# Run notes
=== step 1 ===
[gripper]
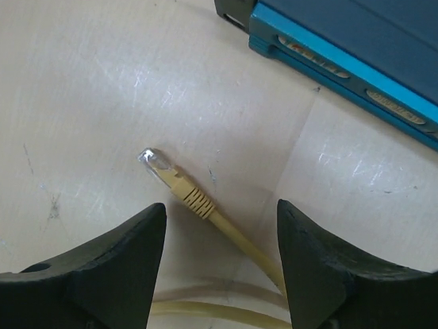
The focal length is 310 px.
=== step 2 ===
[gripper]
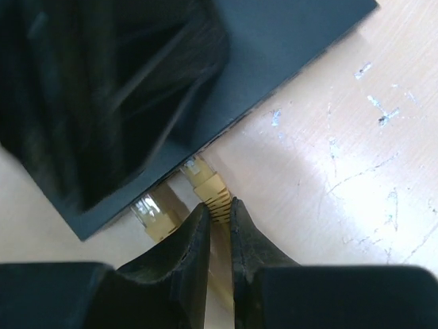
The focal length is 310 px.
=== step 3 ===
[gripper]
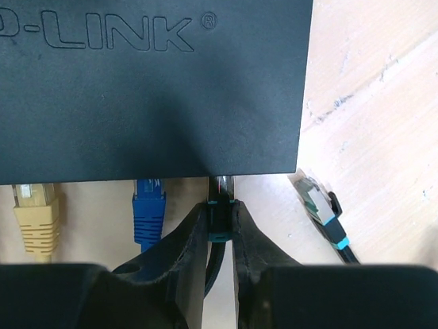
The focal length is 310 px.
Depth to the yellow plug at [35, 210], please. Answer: 4.8 in
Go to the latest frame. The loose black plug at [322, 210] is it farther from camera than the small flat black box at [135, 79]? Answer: yes
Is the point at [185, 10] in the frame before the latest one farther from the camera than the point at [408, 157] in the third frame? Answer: no
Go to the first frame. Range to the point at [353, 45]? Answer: 4.1 in
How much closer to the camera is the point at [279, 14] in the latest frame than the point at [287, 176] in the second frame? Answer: 1.9 in
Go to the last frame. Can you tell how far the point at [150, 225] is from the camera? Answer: 5.2 in
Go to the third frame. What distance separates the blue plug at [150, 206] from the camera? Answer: 5.1 in
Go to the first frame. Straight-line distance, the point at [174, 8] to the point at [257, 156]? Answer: 3.2 in
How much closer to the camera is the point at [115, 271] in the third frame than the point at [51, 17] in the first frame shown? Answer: 3.2 in
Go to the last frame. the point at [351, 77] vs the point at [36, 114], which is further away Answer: the point at [351, 77]
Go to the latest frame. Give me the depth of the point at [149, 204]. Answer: 5.0 in
